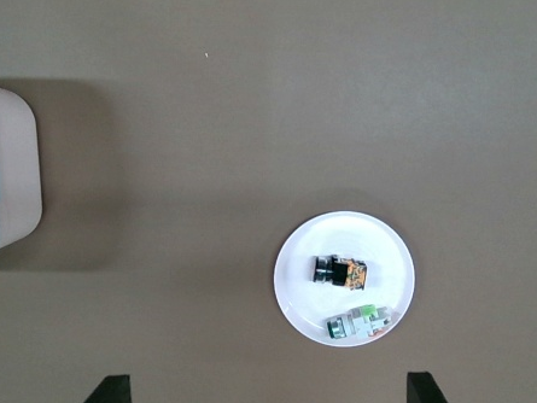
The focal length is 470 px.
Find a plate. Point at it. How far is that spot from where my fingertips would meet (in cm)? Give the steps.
Where the fingertips would meet: at (268, 381), depth: about 16.4 cm
Plate: at (349, 234), depth: about 61.6 cm
Forward = object depth - fingertip depth = 61.6 - 16.4 = 45.2 cm
Right of the fingertips: about 7.7 cm
Down from the fingertips: about -3.0 cm
Distance = sqrt(forward^2 + right^2 + down^2) = sqrt(45.2^2 + 7.7^2 + (-3.0)^2) = 45.9 cm
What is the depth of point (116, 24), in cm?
58.9
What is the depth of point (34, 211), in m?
0.597
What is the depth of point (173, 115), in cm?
60.5
